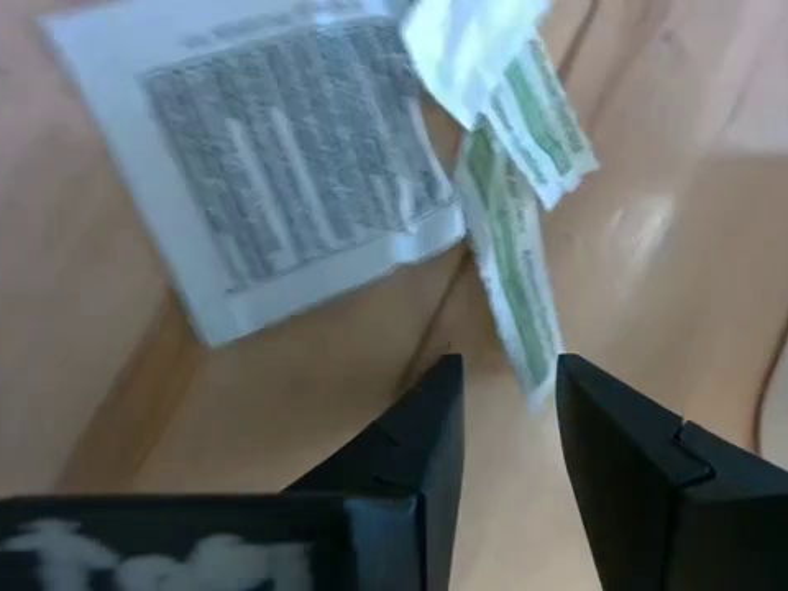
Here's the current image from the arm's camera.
To crop away whatever lies beyond the white printed square, on the side opposite the pale green strip, which edge of the image would you trim, right or left?
(A) right
(B) left
Answer:
(B) left
If motion from the white printed square's position to the pale green strip's position continued one more equal step, would it end up to the left or right of the pale green strip?
(A) right
(B) left
Answer:
(A) right
Which is nearer to bumping into the top border of the picture: the white printed square or the pale green strip?
(A) the white printed square
(B) the pale green strip
Answer:
(A) the white printed square
